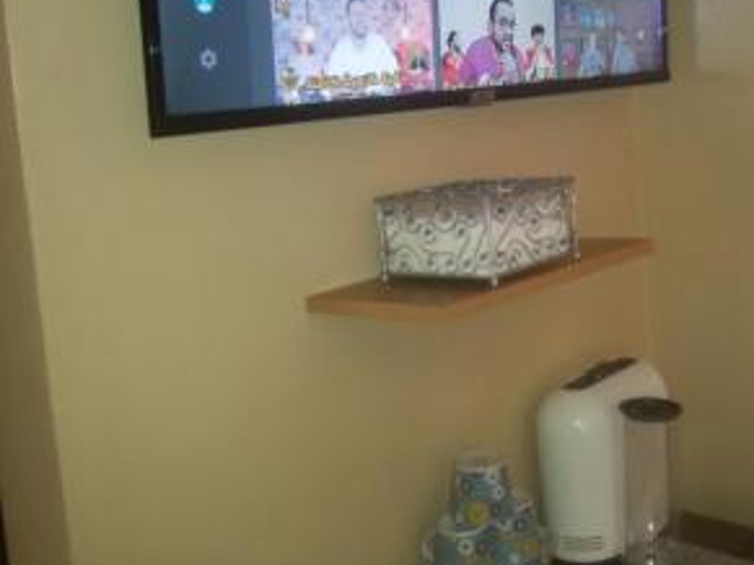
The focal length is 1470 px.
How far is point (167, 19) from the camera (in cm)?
137.2
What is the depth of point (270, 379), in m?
1.54
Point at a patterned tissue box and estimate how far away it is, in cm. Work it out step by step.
Location: (478, 229)
Edge pixels: (379, 239), (573, 216)
Apparent size = sqrt((573 - 379)^2 + (239 - 216)^2) = 195 px
Physical size ≈ 21.1 cm
Distance = focal length * physical size / apparent size = 1470 * 21.1 / 195 = 159.1 cm
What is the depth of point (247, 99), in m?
1.44
